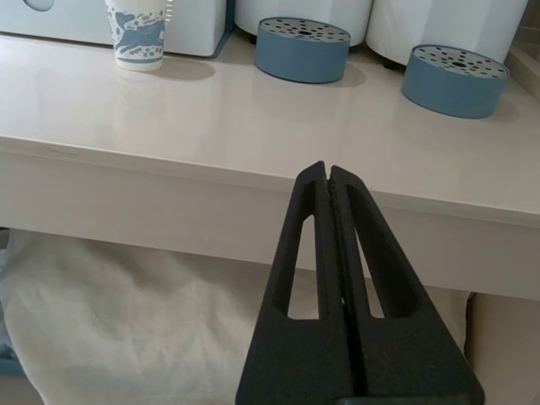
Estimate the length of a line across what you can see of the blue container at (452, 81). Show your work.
Actual size: about 11.3 cm
Edges: (406, 69), (501, 94)
Size in pixels = sqrt((501 - 406)^2 + (94 - 69)^2) = 98 px
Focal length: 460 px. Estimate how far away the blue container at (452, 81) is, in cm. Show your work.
Depth = focal length * actual size / size in pixels = 460 * 11.3 / 98 = 53.0 cm
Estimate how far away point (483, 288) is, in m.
0.44
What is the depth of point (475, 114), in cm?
54.1
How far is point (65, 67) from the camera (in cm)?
51.4
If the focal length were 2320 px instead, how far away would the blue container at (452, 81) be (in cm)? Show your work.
Depth = focal length * actual size / size in pixels = 2320 * 11.3 / 98 = 267.5 cm
